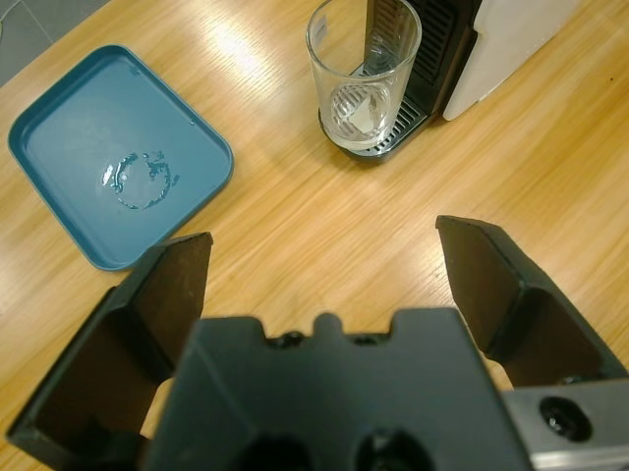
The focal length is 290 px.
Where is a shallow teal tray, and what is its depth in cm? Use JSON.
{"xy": [59, 128], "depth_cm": 31.6}
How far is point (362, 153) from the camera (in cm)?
25.8
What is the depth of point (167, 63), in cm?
32.7
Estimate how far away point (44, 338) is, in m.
0.269
